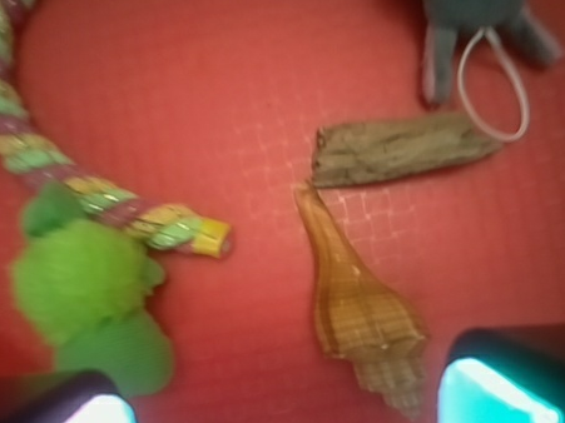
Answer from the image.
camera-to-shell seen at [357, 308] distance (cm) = 12.4
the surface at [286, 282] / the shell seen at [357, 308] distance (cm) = 3.5
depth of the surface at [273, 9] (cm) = 16.5
